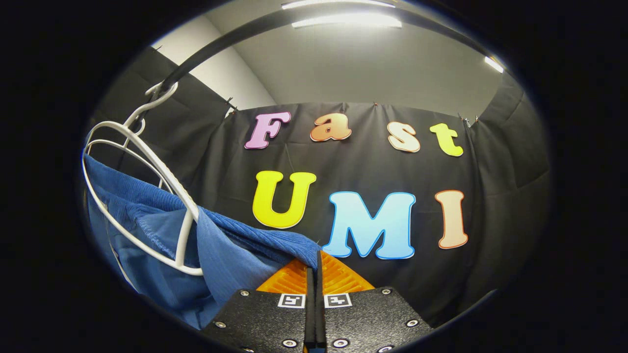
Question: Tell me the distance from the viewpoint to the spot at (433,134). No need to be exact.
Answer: Approximately 67 centimeters.

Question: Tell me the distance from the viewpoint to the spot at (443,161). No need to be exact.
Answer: Approximately 59 centimeters.

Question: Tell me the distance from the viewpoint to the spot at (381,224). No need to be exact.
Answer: Approximately 53 centimeters.

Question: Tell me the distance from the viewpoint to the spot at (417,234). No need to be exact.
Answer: Approximately 48 centimeters.

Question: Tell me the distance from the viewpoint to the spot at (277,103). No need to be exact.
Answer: Approximately 267 centimeters.

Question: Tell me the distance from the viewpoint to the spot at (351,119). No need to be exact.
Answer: Approximately 84 centimeters.

